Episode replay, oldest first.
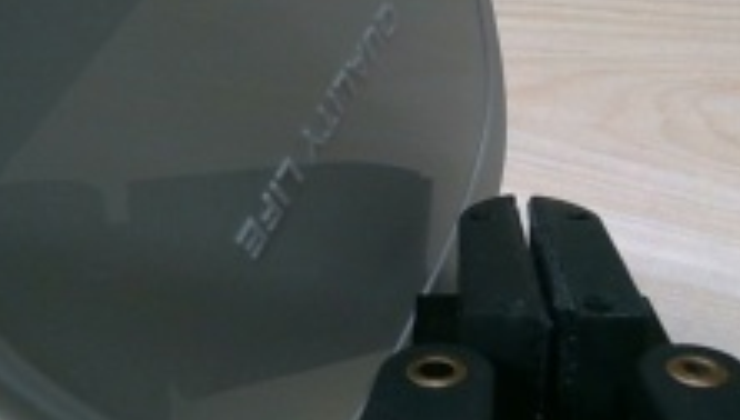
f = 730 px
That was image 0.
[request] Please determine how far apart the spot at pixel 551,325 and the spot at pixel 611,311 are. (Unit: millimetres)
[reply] 7mm.
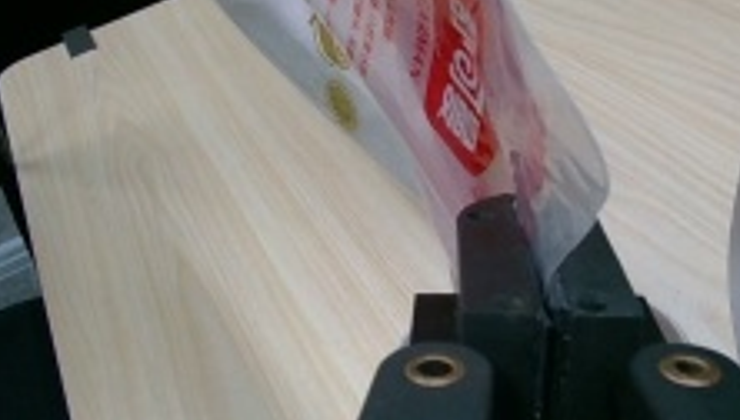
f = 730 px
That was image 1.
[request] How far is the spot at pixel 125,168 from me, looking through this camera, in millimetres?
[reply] 458mm.
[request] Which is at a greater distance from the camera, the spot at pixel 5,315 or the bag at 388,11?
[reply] The spot at pixel 5,315.
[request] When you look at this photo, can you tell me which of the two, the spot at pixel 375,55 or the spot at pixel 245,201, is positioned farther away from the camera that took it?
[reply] The spot at pixel 245,201.
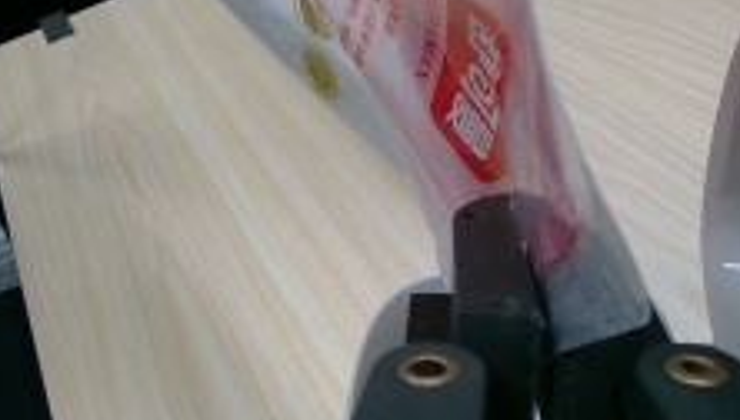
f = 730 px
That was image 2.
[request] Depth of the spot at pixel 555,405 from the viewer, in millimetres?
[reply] 79mm.
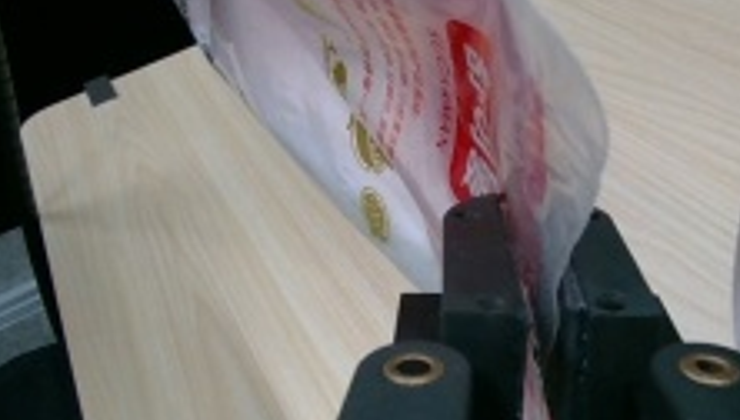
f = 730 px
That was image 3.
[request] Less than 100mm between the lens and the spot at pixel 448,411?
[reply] Yes.
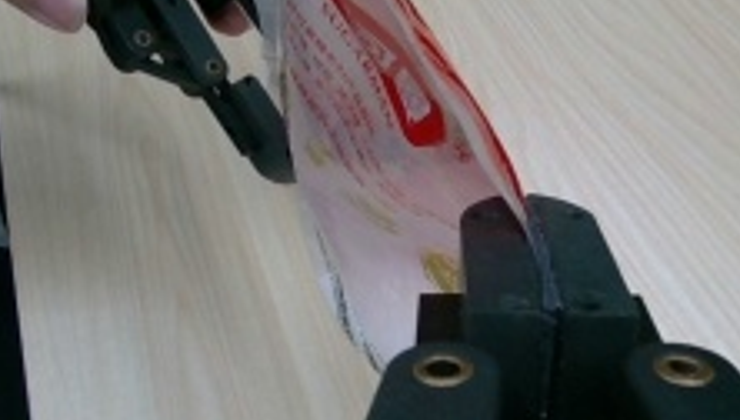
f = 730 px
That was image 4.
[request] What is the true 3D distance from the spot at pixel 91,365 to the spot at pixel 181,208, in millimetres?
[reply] 86mm.
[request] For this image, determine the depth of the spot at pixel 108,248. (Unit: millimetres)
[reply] 362mm.
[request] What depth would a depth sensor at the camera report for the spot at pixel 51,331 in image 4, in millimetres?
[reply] 338mm.
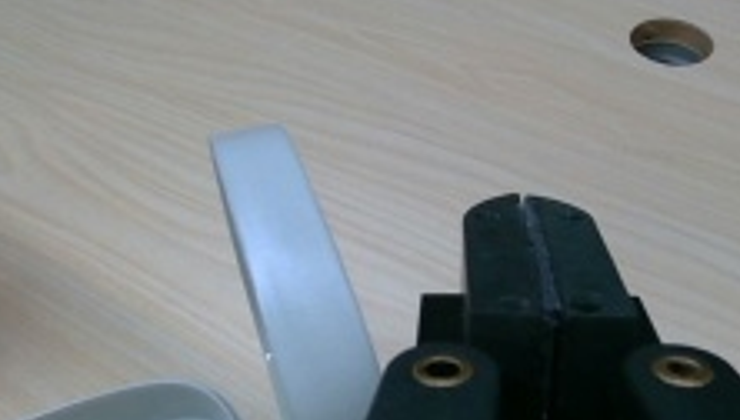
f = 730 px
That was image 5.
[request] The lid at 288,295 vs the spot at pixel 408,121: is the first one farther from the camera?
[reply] No.
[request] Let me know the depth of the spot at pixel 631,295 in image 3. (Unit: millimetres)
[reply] 77mm.
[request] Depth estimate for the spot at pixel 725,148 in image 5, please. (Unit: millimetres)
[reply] 352mm.
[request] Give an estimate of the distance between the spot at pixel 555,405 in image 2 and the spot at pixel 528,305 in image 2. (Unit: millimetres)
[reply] 12mm.
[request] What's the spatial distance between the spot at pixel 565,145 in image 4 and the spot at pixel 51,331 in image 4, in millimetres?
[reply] 266mm.
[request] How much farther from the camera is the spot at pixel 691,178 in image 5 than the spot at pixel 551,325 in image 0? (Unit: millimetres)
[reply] 262mm.
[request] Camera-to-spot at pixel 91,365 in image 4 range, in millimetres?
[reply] 328mm.
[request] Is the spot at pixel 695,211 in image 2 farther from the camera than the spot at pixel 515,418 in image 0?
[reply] Yes.
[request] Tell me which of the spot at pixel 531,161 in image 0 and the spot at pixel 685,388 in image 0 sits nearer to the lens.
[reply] The spot at pixel 685,388 in image 0.
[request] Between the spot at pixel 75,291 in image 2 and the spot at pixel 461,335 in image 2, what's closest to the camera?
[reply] The spot at pixel 461,335 in image 2.
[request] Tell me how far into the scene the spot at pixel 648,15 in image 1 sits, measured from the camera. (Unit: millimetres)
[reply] 439mm.
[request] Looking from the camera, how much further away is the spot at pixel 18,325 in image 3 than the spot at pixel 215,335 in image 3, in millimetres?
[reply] 993mm.
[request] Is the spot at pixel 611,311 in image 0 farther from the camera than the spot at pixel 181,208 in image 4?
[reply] No.
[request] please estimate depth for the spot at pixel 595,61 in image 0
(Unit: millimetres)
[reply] 263mm.
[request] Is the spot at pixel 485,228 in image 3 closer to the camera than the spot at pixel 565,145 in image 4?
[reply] Yes.
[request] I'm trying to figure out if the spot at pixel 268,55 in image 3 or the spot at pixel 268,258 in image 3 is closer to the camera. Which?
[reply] The spot at pixel 268,55 in image 3.
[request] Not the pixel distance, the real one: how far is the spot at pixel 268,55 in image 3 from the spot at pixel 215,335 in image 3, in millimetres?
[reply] 220mm.
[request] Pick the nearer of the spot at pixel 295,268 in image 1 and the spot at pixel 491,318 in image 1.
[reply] The spot at pixel 491,318 in image 1.
